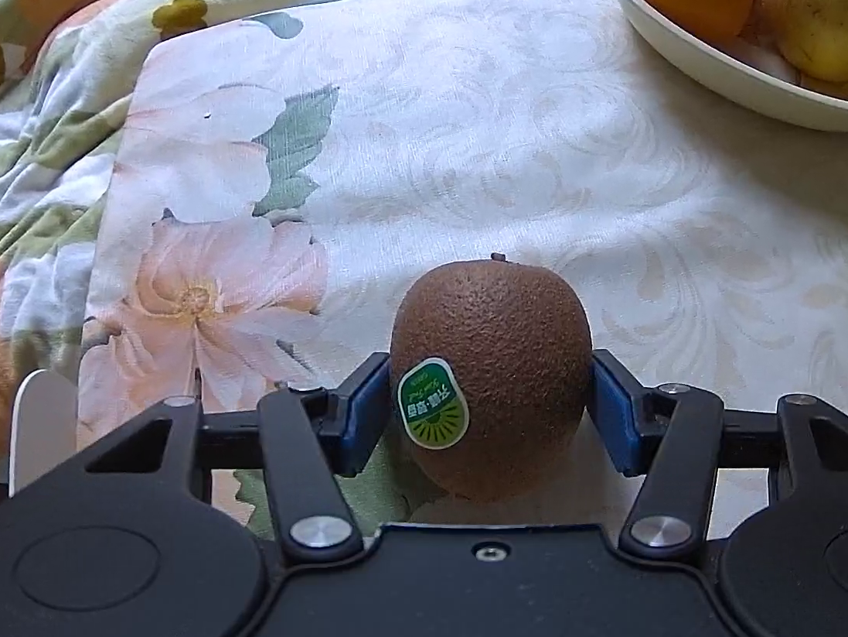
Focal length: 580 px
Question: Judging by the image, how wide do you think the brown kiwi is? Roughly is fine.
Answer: 2in

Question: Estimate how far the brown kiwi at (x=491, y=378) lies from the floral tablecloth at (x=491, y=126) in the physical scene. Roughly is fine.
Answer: 5in

